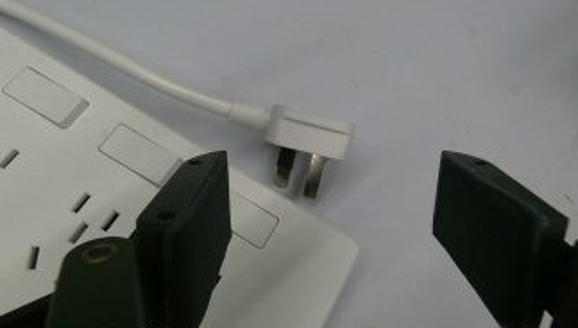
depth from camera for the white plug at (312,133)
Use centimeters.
15.8 cm

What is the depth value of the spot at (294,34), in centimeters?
21.1 cm

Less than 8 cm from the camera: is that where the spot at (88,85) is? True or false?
False

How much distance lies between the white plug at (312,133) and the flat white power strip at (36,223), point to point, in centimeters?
10.6 cm

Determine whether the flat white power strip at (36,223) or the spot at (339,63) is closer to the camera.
The flat white power strip at (36,223)

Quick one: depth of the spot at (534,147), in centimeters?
21.1 cm

